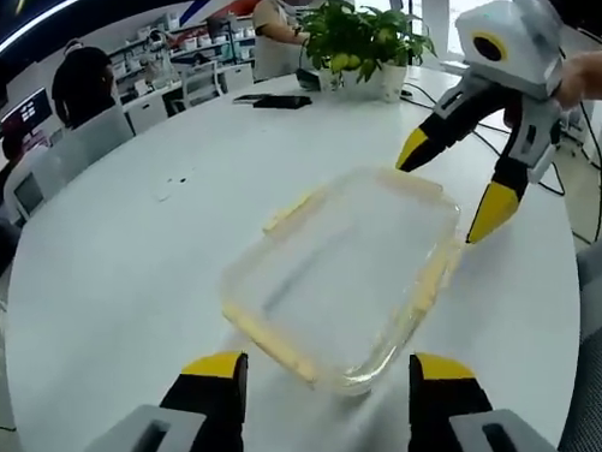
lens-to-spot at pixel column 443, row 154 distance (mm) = 381
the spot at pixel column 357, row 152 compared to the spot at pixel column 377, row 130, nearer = spot at pixel column 357, row 152
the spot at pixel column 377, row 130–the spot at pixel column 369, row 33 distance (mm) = 316
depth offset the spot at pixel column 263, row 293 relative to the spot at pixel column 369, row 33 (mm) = -293
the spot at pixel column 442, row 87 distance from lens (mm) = 862
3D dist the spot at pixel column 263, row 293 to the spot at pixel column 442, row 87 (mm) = 1131
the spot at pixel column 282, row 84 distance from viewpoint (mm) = 935
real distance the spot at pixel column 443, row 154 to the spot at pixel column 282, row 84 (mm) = 789
